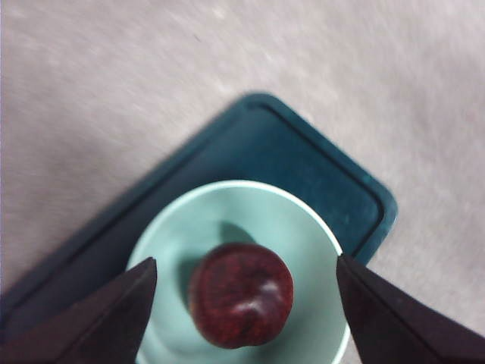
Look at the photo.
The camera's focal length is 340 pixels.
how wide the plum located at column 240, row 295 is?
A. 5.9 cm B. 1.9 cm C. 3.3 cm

A

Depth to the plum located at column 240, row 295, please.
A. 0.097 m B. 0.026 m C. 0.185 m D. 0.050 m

C

